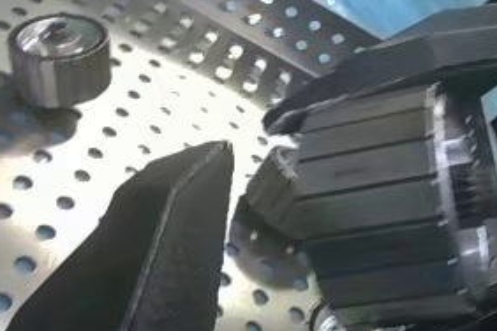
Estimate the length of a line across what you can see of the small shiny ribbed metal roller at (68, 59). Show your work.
Physical size: about 3.4 cm
Edges: (13, 67), (110, 53)
Apparent size = sqrt((110 - 13)^2 + (67 - 53)^2) = 98 px
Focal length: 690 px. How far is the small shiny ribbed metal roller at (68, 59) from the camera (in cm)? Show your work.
Depth = focal length * physical size / apparent size = 690 * 3.4 / 98 = 23.9 cm
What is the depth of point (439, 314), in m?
0.115
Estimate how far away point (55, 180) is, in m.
0.233
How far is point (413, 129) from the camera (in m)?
0.115
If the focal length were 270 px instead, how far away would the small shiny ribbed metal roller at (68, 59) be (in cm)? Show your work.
Depth = focal length * physical size / apparent size = 270 * 3.4 / 98 = 9.4 cm
